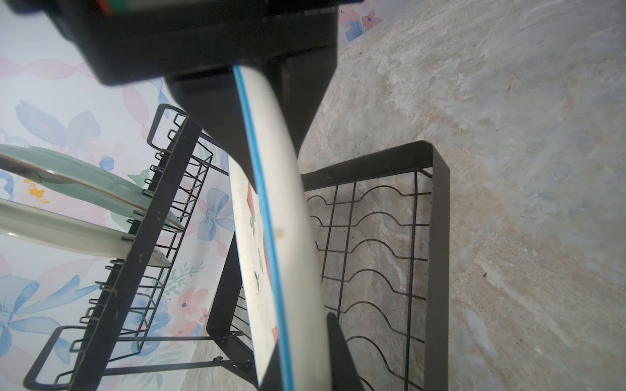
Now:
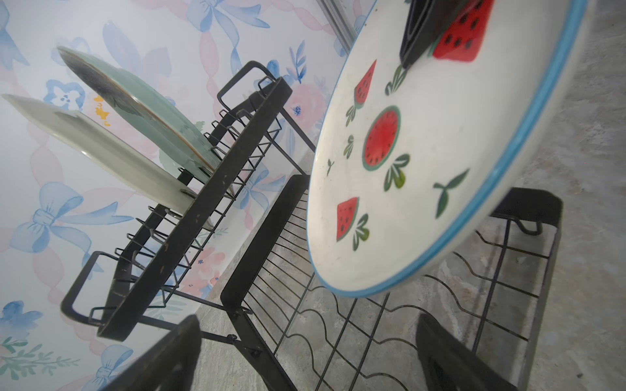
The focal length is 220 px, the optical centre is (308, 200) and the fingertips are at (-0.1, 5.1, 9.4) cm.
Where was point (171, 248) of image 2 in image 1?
[121, 292]
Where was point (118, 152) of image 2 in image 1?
[46, 222]
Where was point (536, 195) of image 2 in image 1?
[420, 145]
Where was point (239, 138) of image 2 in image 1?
[163, 175]
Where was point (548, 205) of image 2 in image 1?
[428, 151]
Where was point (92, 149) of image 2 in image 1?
[18, 228]
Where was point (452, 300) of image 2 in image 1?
[391, 253]
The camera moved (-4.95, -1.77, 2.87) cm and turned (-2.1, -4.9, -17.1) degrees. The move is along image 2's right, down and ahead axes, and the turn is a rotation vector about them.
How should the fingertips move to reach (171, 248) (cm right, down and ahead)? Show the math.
Same point in image 1: (121, 292)
Lens distortion: small
Corrected for the turn = (121, 292) rotated by (2.1, 4.9, 17.1) degrees = (137, 225)
Shift in x = 137 - 171 = -34 px
Pixels from centre = 137 - 308 = -171 px
Depth = (focal length * move right - pixels from centre * move ahead) / shift = (220 * (-4.95) - (-171) * 2.87) / (-34) = (-1089 - (-490.77)) / (-34) = -598.23 / (-34) = 17.6 cm
Right of the camera: about -10.9 cm
Down from the camera: about 3.6 cm
From the fingertips = (right, down, depth) - fingertips = (-10.9, 3.6, 17.6) - (-0.1, 5.1, 9.4) = (-10.8, -1.5, 8.2) cm
Is that point where the fingertips would close? no
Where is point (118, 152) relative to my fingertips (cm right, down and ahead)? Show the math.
Same point in image 1: (46, 222)
Lens distortion: small
Corrected for the turn = (46, 222) rotated by (2.1, 4.9, 17.1) degrees = (92, 144)
Shift in x = 92 - 118 = -26 px
Pixels from centre = 92 - 308 = -216 px
Depth = (focal length * move right - pixels from centre * move ahead) / shift = (220 * (-4.95) - (-216) * 2.87) / (-26) = (-1089 - (-619.92)) / (-26) = -469.08 / (-26) = 18.0 cm
Right of the camera: about -15.6 cm
Down from the camera: about -3.8 cm
From the fingertips = (right, down, depth) - fingertips = (-15.6, -3.8, 18.0) - (-0.1, 5.1, 9.4) = (-15.5, -8.9, 8.6) cm
Is that point where the fingertips would close? no
